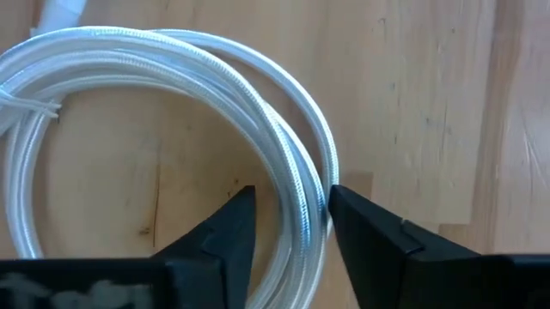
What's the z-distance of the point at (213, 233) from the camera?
approximately 6.9cm

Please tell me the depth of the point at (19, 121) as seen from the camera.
approximately 10.6cm

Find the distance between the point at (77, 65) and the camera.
approximately 10.2cm

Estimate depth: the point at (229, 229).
approximately 7.1cm

